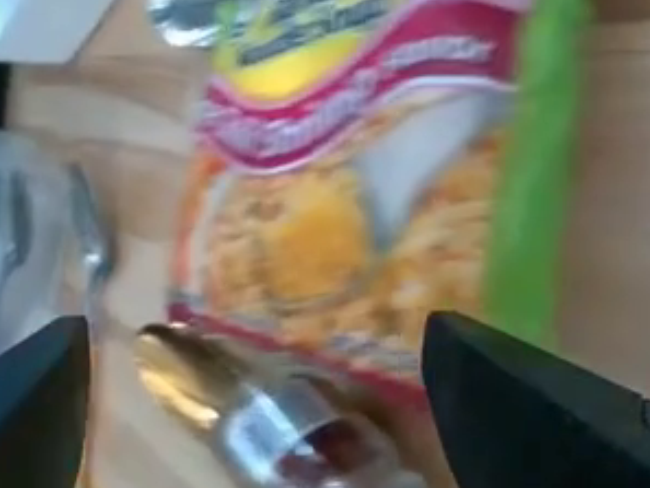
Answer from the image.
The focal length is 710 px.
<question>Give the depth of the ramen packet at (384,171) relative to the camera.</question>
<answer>Roughly 151 millimetres.</answer>
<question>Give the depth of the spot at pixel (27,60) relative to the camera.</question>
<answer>Roughly 386 millimetres.</answer>
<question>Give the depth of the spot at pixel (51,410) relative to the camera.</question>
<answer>Roughly 82 millimetres.</answer>
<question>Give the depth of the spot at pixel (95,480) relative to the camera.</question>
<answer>Roughly 364 millimetres.</answer>
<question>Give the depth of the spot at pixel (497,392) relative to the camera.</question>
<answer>Roughly 90 millimetres.</answer>
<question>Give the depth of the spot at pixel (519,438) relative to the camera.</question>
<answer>Roughly 86 millimetres.</answer>
